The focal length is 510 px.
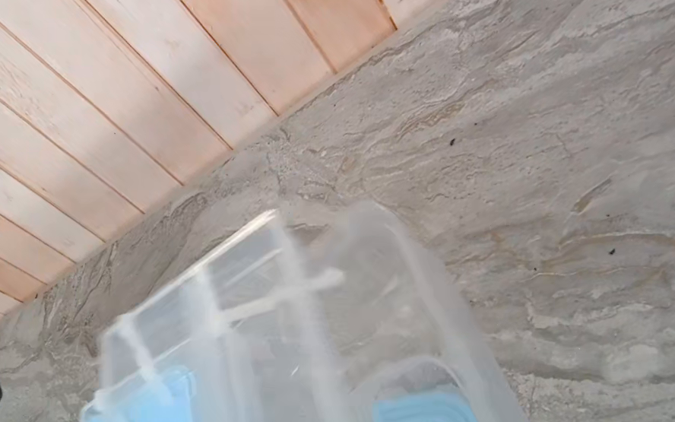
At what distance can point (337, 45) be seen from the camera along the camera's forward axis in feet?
1.73

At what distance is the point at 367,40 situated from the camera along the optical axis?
1.744ft

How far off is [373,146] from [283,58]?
149 millimetres

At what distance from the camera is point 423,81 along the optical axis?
44.9 cm

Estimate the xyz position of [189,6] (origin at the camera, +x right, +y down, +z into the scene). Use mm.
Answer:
(-139, -175, 470)

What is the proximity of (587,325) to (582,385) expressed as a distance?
30 mm

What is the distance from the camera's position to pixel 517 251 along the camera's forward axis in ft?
1.11

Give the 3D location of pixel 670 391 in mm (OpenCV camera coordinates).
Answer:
(148, 80, 270)

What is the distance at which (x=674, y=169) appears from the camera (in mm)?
323

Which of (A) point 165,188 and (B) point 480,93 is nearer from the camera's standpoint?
(B) point 480,93

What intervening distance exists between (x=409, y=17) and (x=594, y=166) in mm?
246

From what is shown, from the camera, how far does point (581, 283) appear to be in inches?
12.30

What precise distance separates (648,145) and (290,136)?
27.5cm

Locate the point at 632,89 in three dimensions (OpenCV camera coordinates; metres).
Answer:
(0.165, -0.063, 0.359)

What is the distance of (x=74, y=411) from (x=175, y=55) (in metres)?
0.36

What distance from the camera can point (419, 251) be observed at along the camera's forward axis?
0.37 m

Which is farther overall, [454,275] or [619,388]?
[454,275]

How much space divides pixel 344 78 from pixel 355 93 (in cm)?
2.6

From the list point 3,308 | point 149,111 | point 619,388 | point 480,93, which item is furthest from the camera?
point 3,308

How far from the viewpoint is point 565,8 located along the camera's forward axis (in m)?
0.41

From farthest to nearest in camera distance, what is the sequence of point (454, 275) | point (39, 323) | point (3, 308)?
point (3, 308)
point (39, 323)
point (454, 275)

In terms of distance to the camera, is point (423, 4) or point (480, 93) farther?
point (423, 4)

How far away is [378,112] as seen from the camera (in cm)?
45.7
